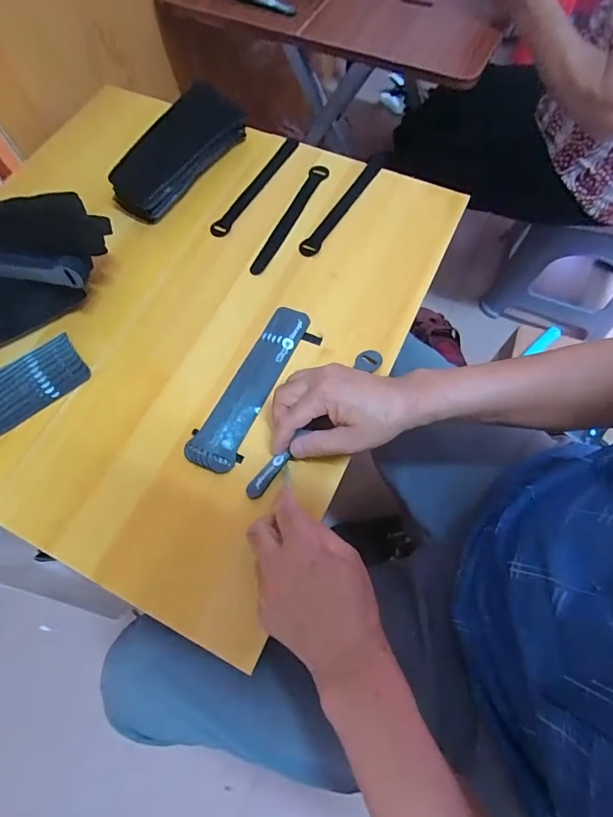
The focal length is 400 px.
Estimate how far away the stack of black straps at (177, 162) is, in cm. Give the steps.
Edge pixels: (122, 208), (230, 101)
True size ≈ 19.5 cm
Size in the image = √((230 - 122)² + (208 - 101)²) = 152 px
Depth = focal length · true size / size in the image = 400 · 19.5 / 152 = 51.3 cm
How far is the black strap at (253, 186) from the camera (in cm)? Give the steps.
Edge pixels: (297, 140), (213, 236)
True size ≈ 17.2 cm
Size in the image = √((297 - 213)² + (236 - 140)²) = 128 px
Depth = focal length · true size / size in the image = 400 · 17.2 / 128 = 53.8 cm
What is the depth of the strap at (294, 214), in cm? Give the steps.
Edge pixels: (323, 166), (251, 273)
True size ≈ 17.0 cm
Size in the image = √((323 - 251)² + (273 - 166)²) = 129 px
Depth = focal length · true size / size in the image = 400 · 17.0 / 129 = 52.7 cm
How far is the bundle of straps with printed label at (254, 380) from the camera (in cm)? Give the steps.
Edge pixels: (305, 315), (202, 468)
True size ≈ 19.8 cm
Size in the image = √((305 - 202)² + (468 - 315)²) = 184 px
Depth = focal length · true size / size in the image = 400 · 19.8 / 184 = 43.0 cm
